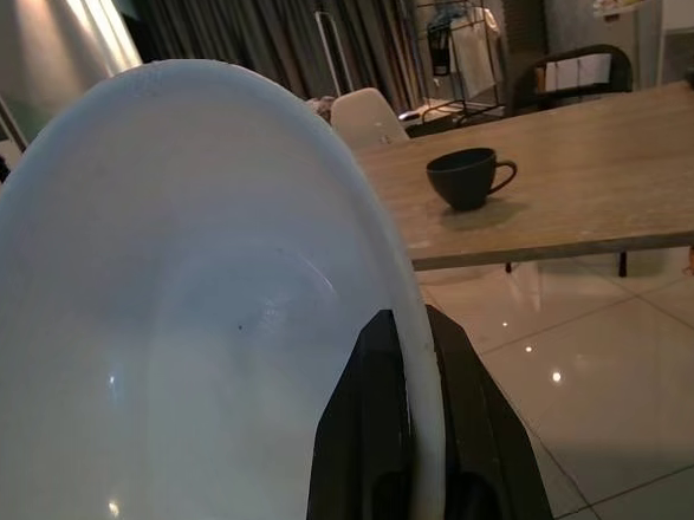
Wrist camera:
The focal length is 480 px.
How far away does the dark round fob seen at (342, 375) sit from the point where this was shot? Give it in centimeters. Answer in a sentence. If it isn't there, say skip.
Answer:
skip
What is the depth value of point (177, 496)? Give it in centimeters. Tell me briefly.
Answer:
Maybe 13.3 centimeters.
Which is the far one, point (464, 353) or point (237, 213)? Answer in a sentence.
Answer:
Point (237, 213) is the more distant one.
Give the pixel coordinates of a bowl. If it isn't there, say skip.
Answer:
(185, 338)
